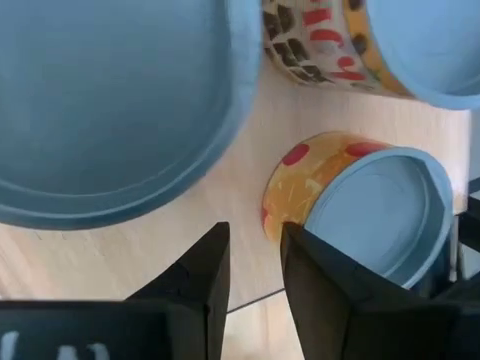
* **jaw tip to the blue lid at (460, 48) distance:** 7.6 centimeters.
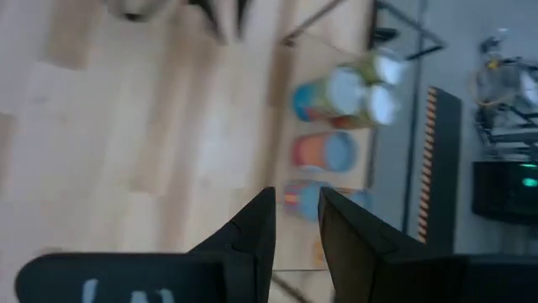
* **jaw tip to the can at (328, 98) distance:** 29.3 centimeters.
